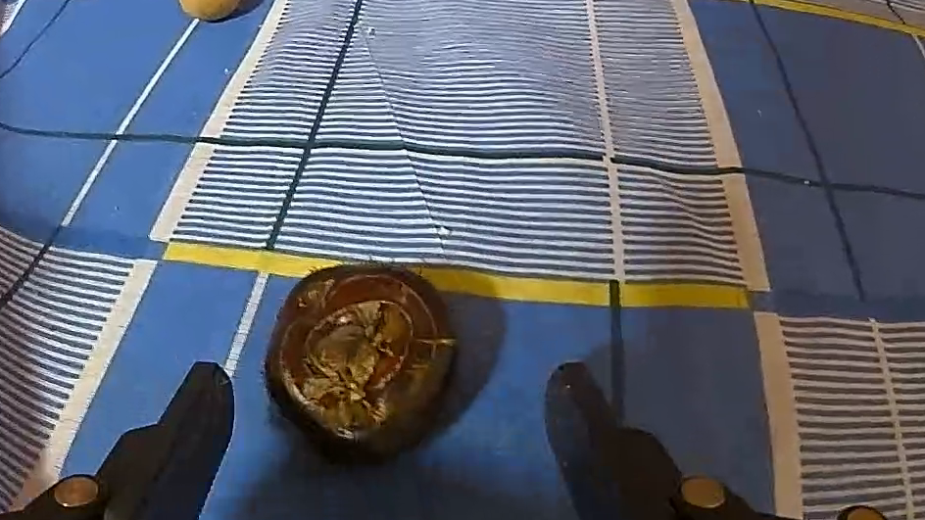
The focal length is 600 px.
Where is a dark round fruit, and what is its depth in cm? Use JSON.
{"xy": [363, 369], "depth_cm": 11.7}
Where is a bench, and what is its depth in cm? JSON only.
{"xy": [597, 74], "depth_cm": 19.8}
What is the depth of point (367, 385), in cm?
11.5
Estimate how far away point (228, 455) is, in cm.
12.7
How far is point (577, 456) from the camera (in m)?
0.090
